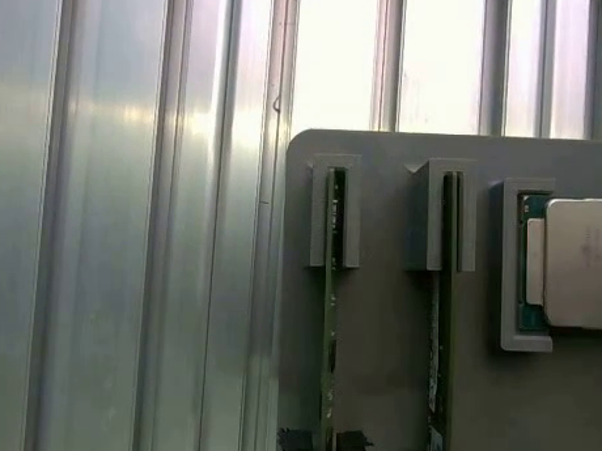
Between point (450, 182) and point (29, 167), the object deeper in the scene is point (29, 167).
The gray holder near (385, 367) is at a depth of 0.178 meters.
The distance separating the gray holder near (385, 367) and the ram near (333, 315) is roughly 0.028 meters.
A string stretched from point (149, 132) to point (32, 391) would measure 0.104 meters.
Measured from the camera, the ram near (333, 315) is 0.170 meters away.
